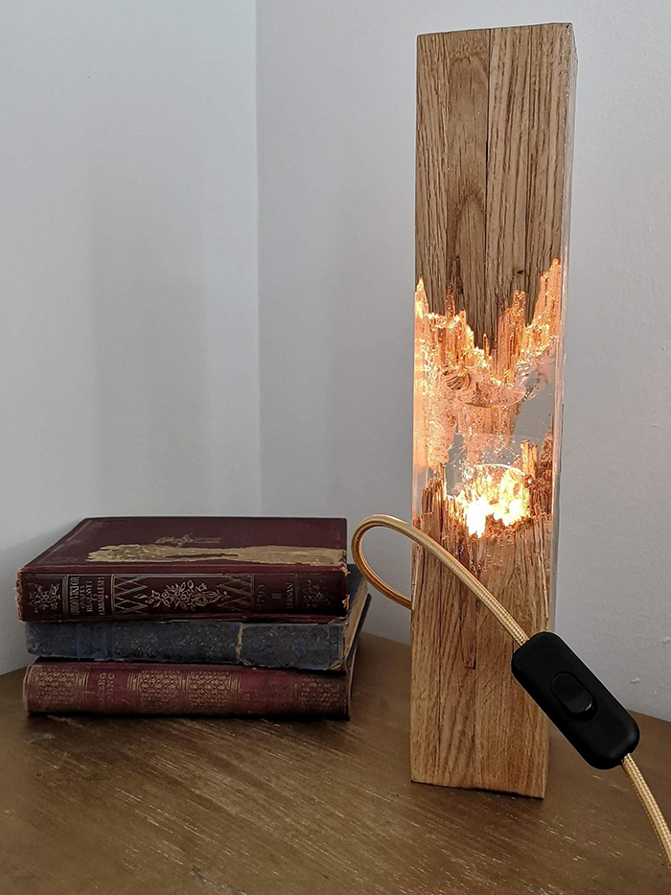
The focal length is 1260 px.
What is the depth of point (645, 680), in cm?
77.7
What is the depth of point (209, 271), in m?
0.912
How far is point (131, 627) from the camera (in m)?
0.732
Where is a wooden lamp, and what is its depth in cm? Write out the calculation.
Location: (486, 387)
Edge pixels: (474, 784), (497, 30)
Size in the image = sqrt((497 - 474)^2 + (784 - 30)^2) = 754 px
Physical size: about 38.7 cm
Depth = focal length * physical size / size in the image = 1260 * 38.7 / 754 = 64.7 cm
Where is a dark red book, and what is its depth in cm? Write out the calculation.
Location: (184, 690)
Edge pixels: (23, 687), (351, 690)
Size in the image = sqrt((351 - 23)^2 + (690 - 687)^2) = 328 px
Physical size: about 19.0 cm
Depth = focal length * physical size / size in the image = 1260 * 19.0 / 328 = 73.0 cm
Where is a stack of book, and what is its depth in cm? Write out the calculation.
Location: (193, 618)
Edge pixels: (26, 621), (365, 612)
Size in the image = sqrt((365 - 26)^2 + (621 - 612)^2) = 339 px
Physical size: about 19.7 cm
Depth = focal length * physical size / size in the image = 1260 * 19.7 / 339 = 73.2 cm
